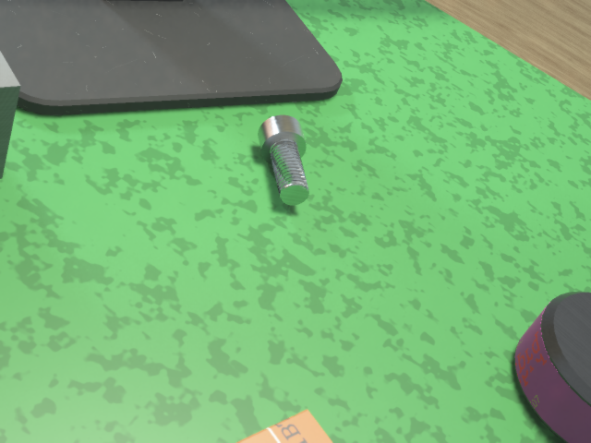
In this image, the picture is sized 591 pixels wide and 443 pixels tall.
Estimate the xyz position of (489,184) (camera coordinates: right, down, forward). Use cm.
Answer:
(12.0, -2.3, 57.7)

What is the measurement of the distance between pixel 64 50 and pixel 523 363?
290mm

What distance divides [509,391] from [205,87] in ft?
0.766

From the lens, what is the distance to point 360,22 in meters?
0.669

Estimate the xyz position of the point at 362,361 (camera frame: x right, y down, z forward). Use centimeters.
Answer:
(3.1, 6.5, 43.3)

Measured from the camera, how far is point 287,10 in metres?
0.623

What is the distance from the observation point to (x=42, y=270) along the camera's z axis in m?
0.404

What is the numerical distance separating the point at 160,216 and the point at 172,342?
7.7cm

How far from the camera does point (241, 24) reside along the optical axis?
0.589m

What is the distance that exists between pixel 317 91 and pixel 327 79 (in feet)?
0.051

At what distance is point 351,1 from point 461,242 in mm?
243

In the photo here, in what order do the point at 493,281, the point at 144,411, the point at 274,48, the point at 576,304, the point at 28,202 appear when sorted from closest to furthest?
1. the point at 144,411
2. the point at 28,202
3. the point at 576,304
4. the point at 493,281
5. the point at 274,48

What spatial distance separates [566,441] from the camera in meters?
0.435

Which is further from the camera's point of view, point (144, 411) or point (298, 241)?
point (298, 241)

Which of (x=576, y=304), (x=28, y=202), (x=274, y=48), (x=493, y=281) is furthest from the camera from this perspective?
(x=274, y=48)

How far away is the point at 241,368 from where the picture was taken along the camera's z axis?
1.327ft

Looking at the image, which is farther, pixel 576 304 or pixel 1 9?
pixel 1 9

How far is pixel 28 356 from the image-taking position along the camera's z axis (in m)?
0.371

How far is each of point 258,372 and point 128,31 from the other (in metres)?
0.234

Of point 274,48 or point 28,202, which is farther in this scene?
point 274,48

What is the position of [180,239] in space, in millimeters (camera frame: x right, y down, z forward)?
(-55, 9, 448)

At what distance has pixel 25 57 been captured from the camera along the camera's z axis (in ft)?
1.604

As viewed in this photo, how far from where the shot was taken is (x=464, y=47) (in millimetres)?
698
